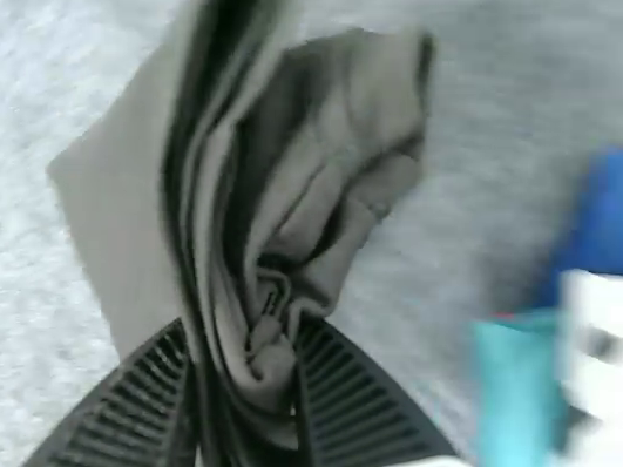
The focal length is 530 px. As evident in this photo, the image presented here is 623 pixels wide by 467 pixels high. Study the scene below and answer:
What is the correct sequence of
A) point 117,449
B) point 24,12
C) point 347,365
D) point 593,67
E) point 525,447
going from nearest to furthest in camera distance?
point 117,449, point 347,365, point 525,447, point 593,67, point 24,12

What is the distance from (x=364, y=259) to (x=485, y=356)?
6.4 cm

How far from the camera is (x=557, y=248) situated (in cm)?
21.3

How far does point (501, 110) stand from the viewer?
0.698 feet

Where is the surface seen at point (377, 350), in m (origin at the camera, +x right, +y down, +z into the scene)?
(0.028, 0.050, 0.228)

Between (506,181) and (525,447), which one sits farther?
(506,181)

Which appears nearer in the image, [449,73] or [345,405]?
[345,405]

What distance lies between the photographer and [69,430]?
85 mm

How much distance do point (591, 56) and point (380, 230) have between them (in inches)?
3.97

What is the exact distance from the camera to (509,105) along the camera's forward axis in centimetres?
21.2

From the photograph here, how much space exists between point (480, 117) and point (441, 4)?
4.7 cm

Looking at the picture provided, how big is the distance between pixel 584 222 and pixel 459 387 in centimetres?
8.1

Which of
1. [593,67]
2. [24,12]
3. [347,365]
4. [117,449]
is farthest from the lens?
[24,12]

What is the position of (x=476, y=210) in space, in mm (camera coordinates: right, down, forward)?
(66, -9, 216)

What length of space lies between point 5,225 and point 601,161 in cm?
26.7

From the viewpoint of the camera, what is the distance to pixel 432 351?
223 mm

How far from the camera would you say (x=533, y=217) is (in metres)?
0.213

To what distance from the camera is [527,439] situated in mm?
168

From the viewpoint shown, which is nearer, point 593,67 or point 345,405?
point 345,405

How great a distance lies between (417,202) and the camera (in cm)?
22.1

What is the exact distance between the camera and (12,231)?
258 mm

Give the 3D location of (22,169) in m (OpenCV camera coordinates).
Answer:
(-0.141, -0.031, 0.255)
